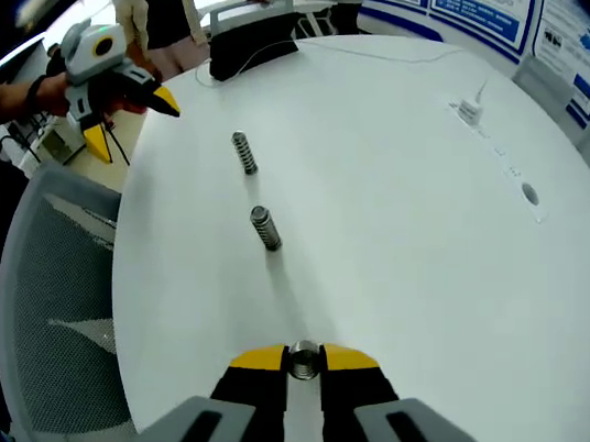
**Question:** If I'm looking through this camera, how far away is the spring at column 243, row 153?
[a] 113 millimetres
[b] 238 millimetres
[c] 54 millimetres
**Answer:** [b]

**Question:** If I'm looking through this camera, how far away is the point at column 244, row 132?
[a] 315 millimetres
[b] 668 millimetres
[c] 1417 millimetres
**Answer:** [a]

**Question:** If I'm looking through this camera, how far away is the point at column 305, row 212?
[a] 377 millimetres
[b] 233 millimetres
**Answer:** [b]

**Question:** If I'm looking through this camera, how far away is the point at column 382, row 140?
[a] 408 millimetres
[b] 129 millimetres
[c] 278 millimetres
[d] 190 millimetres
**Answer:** [c]

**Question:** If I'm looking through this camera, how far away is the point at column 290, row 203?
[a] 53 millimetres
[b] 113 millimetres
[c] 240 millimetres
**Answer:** [c]

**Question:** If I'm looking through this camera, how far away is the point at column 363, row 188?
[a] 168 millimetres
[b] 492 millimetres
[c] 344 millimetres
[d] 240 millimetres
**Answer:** [d]

